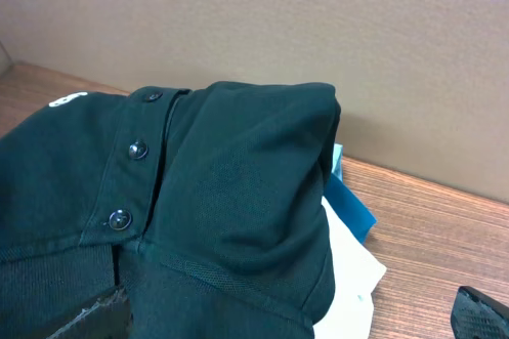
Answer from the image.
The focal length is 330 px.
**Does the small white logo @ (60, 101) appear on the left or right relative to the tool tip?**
Easy: left.

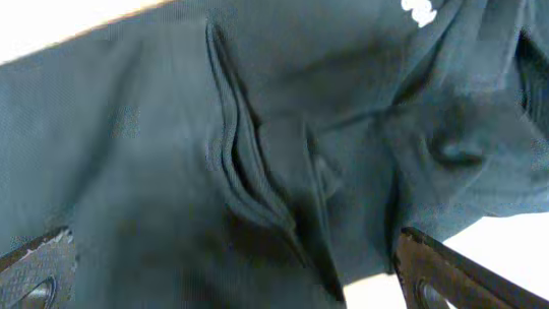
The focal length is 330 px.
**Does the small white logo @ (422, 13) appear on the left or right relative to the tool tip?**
Easy: right.

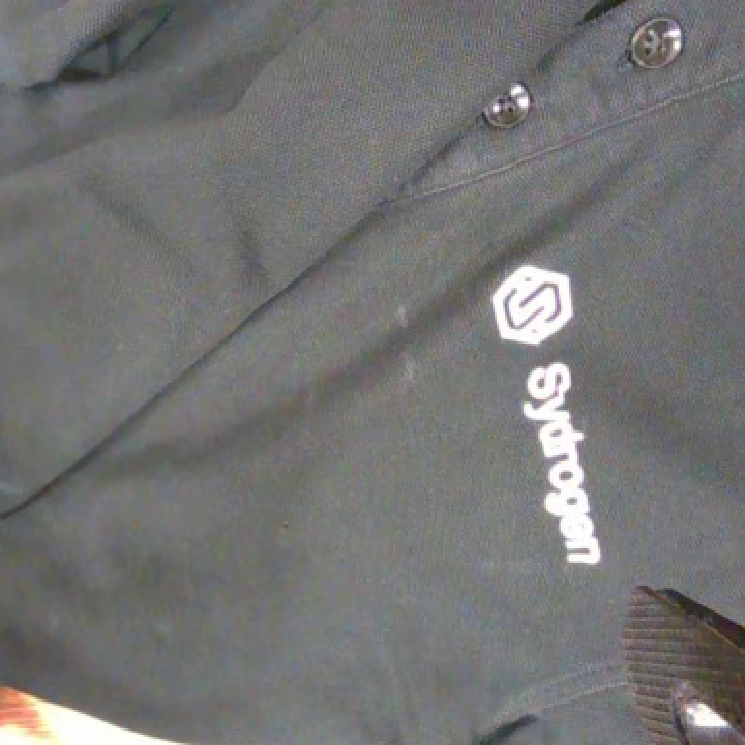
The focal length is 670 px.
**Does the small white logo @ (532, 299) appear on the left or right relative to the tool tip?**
Easy: right.

